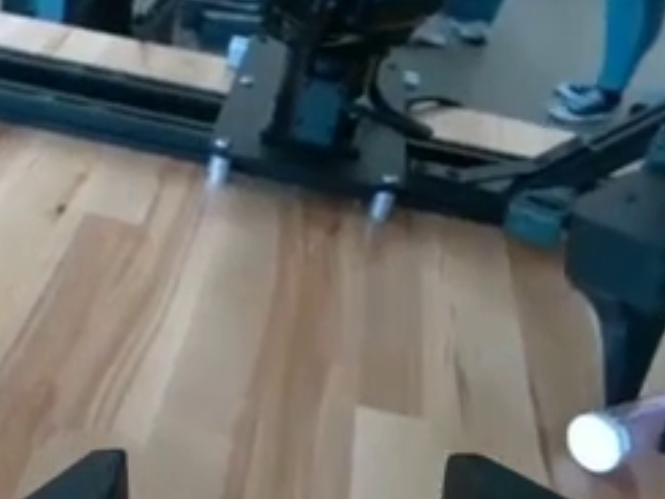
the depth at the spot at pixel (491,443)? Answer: 0.411 m or so.
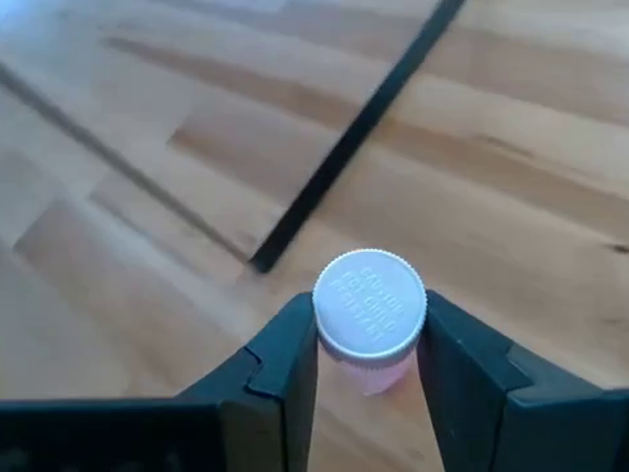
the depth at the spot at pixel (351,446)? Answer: 0.144 m or so.
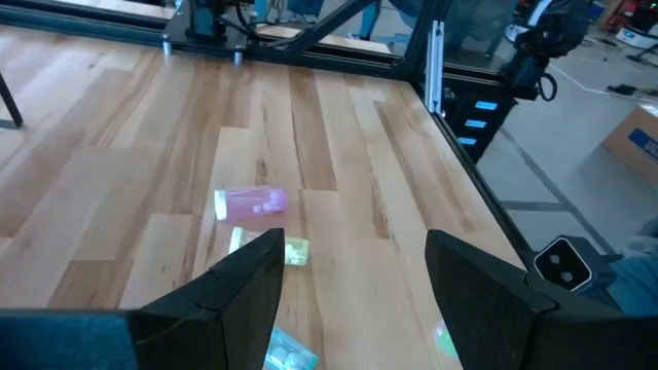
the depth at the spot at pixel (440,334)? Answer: 0.258 m or so.
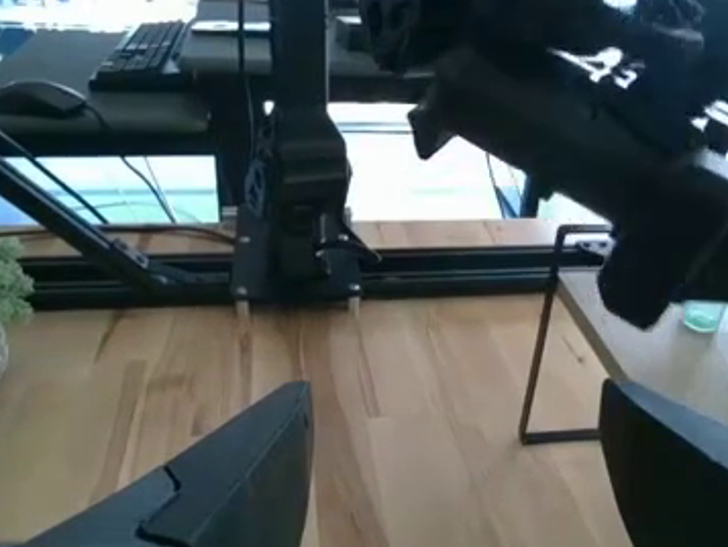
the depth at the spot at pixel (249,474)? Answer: 0.072 m or so.
